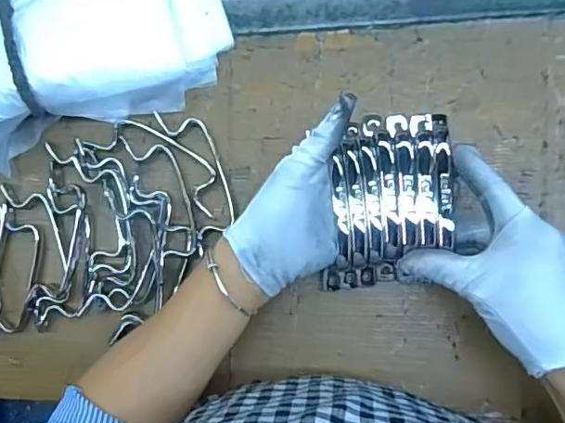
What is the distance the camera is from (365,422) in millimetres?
284

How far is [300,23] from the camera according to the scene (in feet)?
1.46

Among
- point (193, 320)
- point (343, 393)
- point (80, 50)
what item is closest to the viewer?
point (343, 393)

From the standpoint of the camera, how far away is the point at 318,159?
1.221ft

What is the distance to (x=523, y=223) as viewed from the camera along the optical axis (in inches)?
13.88

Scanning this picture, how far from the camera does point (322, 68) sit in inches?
17.44

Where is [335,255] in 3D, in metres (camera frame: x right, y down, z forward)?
(0.037, 0.034, 0.396)

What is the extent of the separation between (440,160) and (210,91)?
0.634 ft

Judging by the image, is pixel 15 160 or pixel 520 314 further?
pixel 15 160

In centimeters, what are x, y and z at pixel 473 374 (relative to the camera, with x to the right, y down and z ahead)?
(14.9, 13.0, 42.5)

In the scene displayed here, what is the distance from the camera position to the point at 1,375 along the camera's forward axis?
44.4 centimetres

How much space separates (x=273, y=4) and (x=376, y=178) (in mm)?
171

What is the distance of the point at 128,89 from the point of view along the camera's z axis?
430 millimetres

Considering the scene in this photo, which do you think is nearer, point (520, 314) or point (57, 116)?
point (520, 314)

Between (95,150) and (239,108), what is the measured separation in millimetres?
129

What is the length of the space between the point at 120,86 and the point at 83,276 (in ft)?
0.54

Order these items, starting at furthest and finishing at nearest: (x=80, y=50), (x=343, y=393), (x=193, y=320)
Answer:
(x=80, y=50)
(x=193, y=320)
(x=343, y=393)

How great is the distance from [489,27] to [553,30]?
4.6cm

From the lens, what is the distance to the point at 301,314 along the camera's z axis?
43.0 cm

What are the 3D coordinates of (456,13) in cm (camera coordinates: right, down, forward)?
(13.2, -15.3, 44.1)

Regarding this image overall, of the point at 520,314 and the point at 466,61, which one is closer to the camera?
the point at 520,314

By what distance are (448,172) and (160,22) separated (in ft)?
0.82

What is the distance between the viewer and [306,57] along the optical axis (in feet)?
1.46
